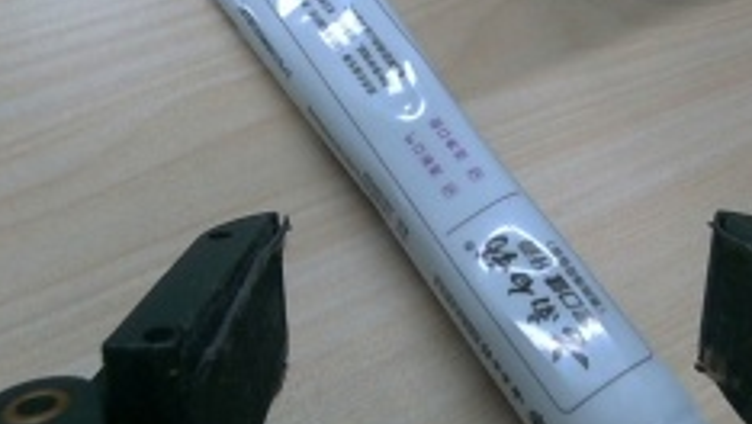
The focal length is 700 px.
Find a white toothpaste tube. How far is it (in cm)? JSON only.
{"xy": [599, 399], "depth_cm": 13.2}
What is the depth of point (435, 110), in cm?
16.7
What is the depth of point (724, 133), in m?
0.206
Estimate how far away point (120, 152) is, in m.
0.179
